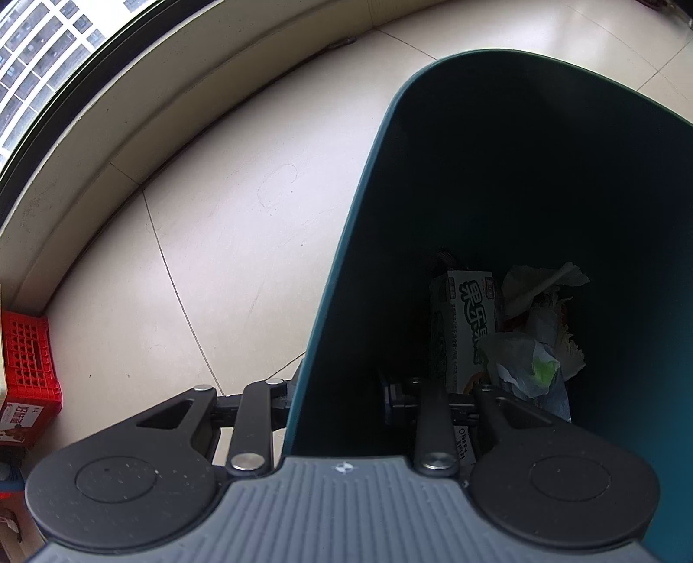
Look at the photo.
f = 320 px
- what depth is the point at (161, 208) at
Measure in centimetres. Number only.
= 49.4
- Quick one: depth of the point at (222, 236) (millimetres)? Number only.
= 451
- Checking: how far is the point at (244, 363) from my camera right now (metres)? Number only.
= 0.396
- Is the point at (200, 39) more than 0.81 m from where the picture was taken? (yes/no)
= No.
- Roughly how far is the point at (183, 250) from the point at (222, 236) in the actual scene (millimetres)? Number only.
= 74
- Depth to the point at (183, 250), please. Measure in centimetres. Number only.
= 46.3
